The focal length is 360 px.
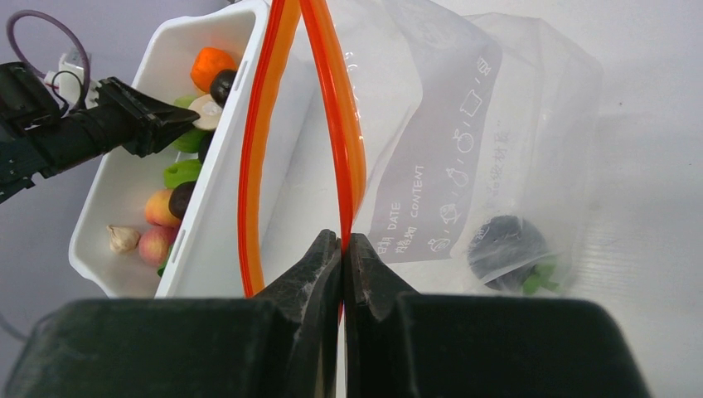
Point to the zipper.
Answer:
(264,140)

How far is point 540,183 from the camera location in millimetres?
334

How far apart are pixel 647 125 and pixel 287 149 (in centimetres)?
40.8

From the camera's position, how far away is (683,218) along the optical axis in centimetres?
28.0

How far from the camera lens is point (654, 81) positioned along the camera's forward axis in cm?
31.4

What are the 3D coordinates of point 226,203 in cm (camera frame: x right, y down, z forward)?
(-15.0, 0.8, 43.8)

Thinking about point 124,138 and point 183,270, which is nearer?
point 183,270

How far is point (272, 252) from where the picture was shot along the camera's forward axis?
1.692ft

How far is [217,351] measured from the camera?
0.03 meters

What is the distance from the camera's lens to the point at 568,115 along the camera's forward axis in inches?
13.55

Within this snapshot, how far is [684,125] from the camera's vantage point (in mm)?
295

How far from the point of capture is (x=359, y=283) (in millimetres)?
97

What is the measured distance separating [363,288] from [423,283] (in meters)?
0.29

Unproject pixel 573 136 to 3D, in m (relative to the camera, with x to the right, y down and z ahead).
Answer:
(0.215, -0.058, 0.339)

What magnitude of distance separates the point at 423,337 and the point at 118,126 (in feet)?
1.75

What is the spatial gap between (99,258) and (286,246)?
11.99 inches

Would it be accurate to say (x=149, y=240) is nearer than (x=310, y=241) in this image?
No
